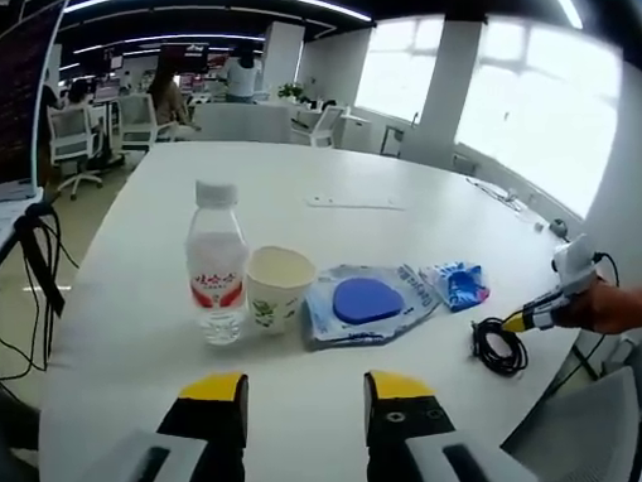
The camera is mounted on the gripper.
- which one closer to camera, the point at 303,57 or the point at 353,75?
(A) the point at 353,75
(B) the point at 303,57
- A
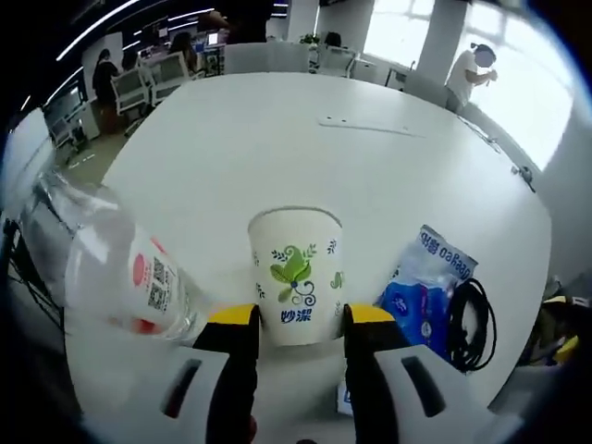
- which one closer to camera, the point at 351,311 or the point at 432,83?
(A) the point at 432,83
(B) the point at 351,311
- B
